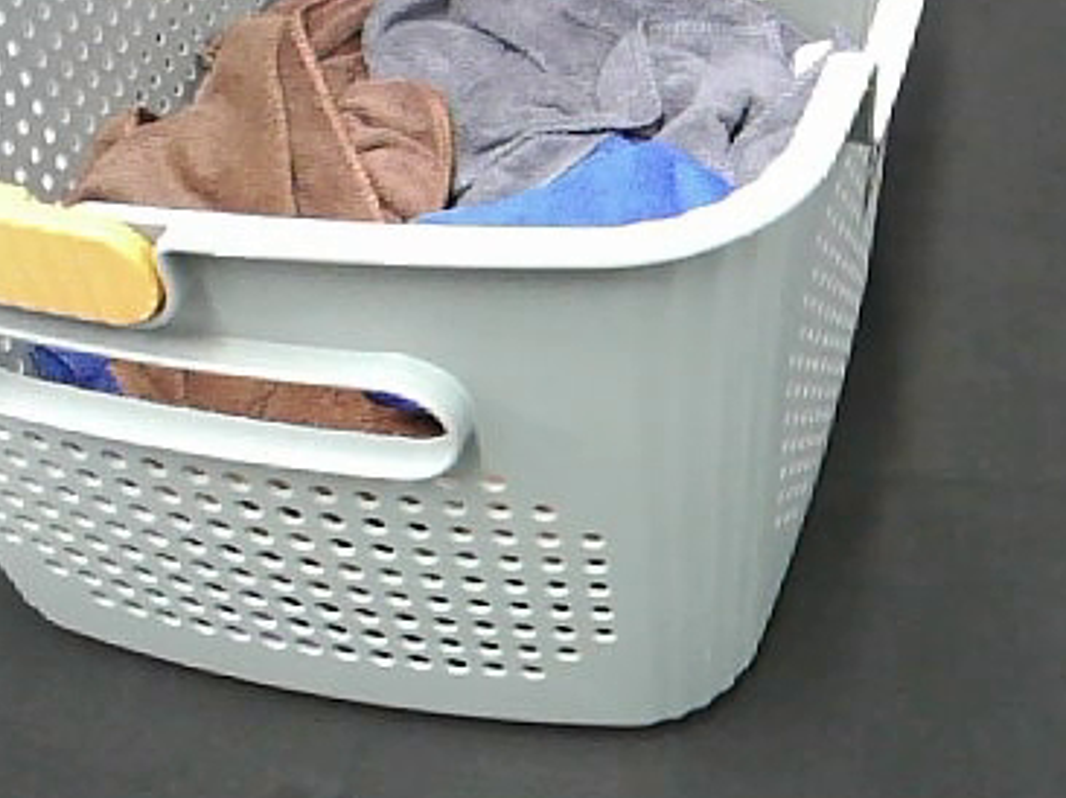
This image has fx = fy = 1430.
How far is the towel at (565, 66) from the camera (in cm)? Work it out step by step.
Physical size: about 15.4 cm
Opposite edges: (371, 66), (793, 66)
Size in pixels = 793 - 371 = 422 px
Distance = focal length * physical size / size in pixels = 1430 * 15.4 / 422 = 52.2 cm
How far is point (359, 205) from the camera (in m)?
0.473
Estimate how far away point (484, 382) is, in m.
0.281
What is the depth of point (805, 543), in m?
0.454
